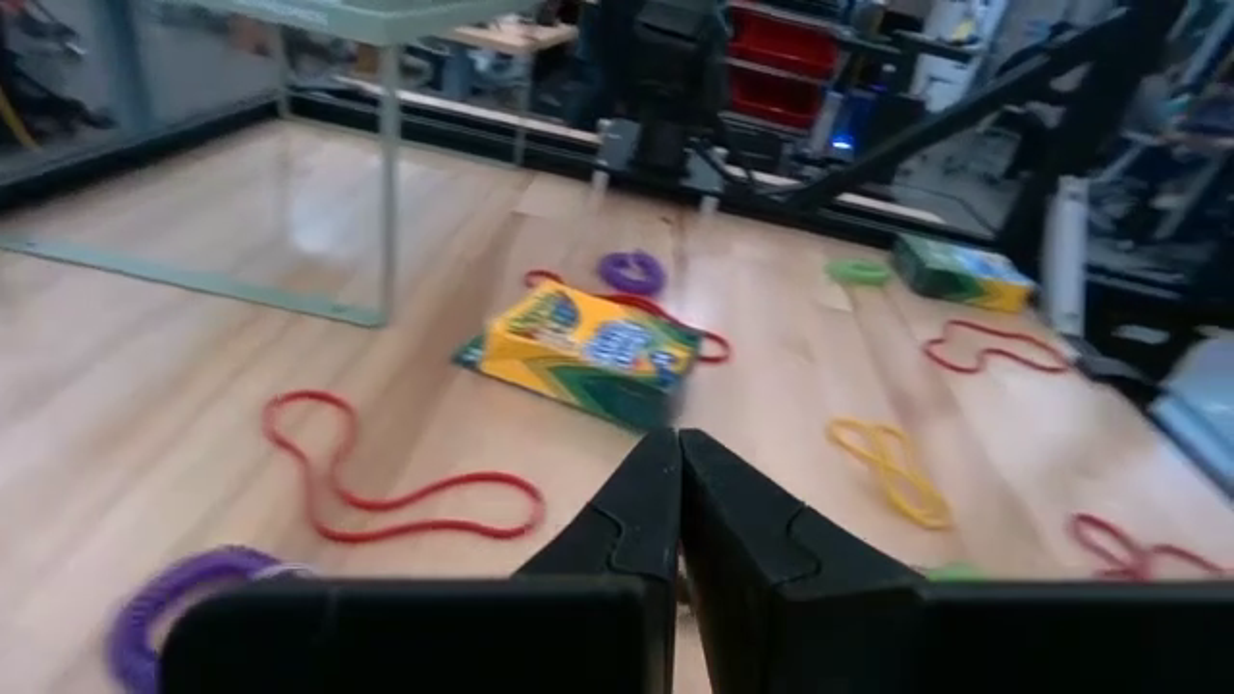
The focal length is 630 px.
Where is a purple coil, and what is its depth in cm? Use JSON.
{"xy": [631, 270], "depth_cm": 44.4}
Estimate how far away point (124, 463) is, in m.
0.228
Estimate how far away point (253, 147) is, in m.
0.513
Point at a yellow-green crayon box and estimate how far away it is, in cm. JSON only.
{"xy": [598, 355], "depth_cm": 31.0}
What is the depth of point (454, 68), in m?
2.283
